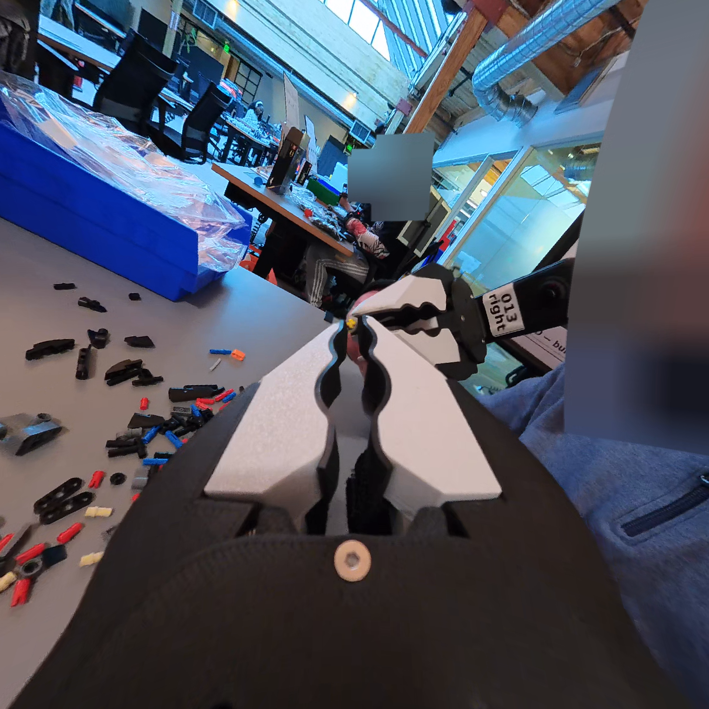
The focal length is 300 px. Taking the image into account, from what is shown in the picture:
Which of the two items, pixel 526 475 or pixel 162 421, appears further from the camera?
pixel 162 421

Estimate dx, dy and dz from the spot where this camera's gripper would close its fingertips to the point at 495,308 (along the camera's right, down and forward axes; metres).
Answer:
(0.121, -0.024, 0.105)

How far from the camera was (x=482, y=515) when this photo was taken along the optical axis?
59 millimetres

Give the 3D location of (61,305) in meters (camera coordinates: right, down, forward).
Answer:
(-0.279, -0.046, 0.283)

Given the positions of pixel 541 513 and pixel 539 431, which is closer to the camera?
pixel 541 513

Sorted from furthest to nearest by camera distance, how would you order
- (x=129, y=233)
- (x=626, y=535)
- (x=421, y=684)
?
(x=129, y=233) → (x=626, y=535) → (x=421, y=684)

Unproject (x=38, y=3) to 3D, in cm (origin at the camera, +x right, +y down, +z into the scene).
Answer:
(-39.7, -44.1, 37.4)

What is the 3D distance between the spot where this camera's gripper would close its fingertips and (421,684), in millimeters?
128

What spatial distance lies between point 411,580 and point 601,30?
4.859 m

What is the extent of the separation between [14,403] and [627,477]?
1.529 feet

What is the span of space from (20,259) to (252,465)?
15.98 inches

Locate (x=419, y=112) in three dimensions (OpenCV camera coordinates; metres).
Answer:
(0.717, -2.658, 3.272)

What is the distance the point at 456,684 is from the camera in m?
0.038

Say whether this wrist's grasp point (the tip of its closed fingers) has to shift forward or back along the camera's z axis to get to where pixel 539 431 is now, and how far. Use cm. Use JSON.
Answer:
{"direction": "forward", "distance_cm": 18.2}

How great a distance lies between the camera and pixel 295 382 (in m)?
0.094

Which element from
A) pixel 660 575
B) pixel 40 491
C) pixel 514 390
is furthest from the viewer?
pixel 514 390

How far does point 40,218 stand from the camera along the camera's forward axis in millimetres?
327

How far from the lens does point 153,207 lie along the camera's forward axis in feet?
1.083

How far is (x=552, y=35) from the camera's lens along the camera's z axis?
223.5 cm

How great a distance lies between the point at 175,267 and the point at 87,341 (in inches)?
4.95

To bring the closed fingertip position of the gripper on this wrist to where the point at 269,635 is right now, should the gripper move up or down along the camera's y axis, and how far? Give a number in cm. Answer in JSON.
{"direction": "down", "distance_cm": 5.5}

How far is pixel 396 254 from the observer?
184.5 centimetres

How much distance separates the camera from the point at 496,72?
300.6 cm

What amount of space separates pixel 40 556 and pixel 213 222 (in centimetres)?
40.5

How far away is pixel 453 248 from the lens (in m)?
4.036

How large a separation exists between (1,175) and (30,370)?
0.240 metres

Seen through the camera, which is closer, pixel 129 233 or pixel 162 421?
pixel 162 421
